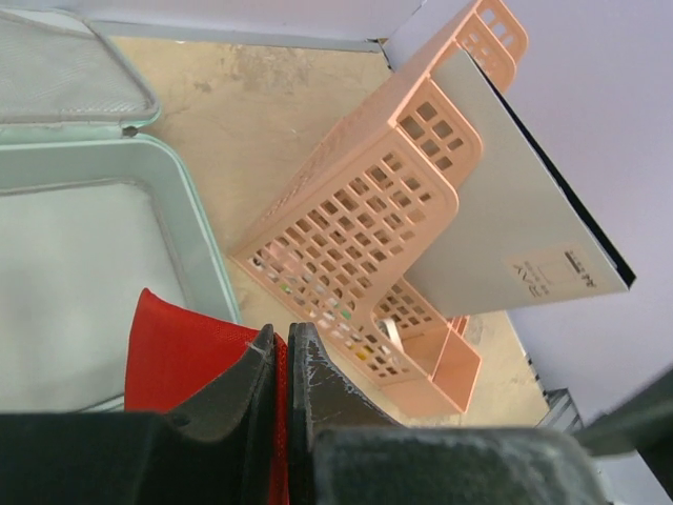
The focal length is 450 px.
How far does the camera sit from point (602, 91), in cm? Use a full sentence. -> Point (602, 91) appears at a camera distance of 66.0 cm.
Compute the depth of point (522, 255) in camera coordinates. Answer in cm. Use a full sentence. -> Along the camera's viewing axis, point (522, 255) is 42.1 cm out.
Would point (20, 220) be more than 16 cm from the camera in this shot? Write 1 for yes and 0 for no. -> 1
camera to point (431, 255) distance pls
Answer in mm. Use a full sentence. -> Looking through the camera, point (431, 255) is about 502 mm away.
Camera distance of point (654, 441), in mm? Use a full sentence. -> The camera is separated from point (654, 441) by 235 mm.
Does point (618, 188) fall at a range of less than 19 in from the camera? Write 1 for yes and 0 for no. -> 0
